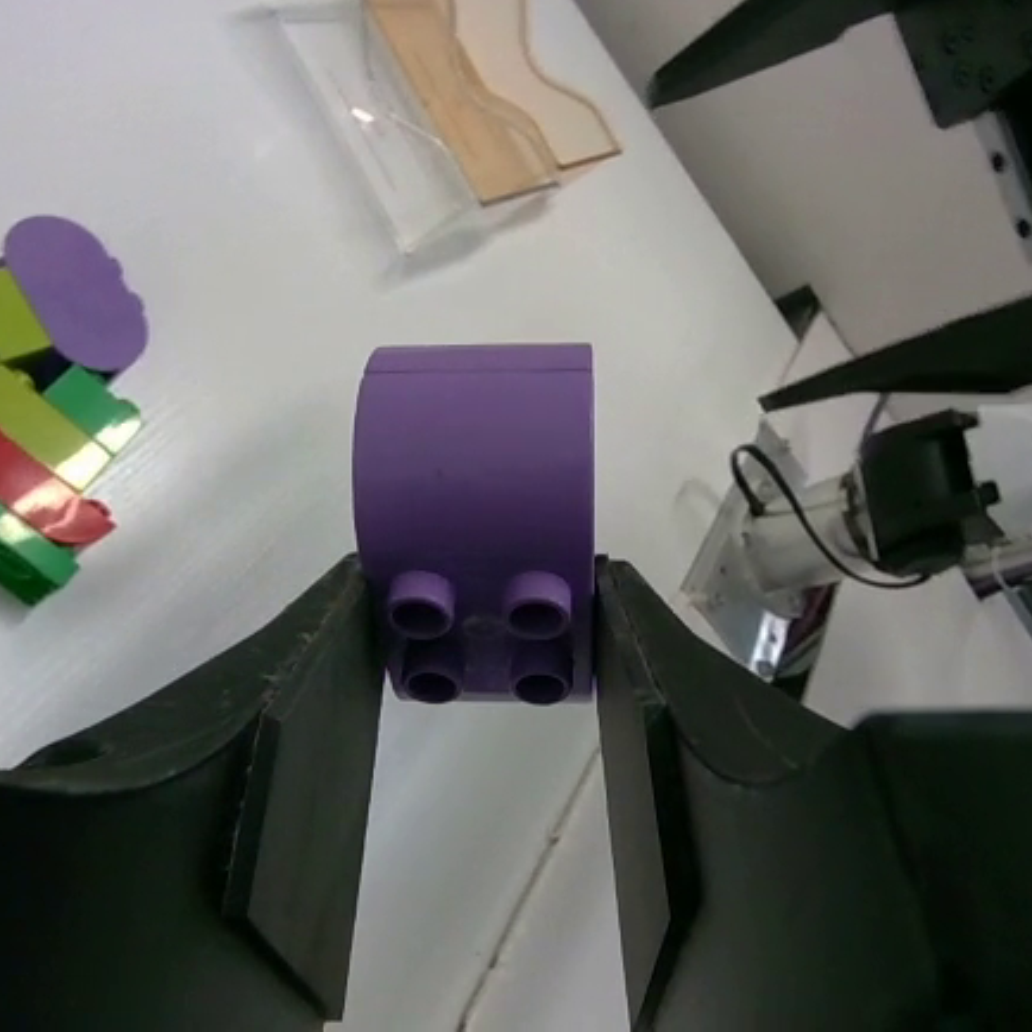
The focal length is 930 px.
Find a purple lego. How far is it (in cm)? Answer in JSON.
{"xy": [476, 436], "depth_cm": 12.5}
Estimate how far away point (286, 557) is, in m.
0.398
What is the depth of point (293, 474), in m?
0.414
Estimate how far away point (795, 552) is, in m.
0.606
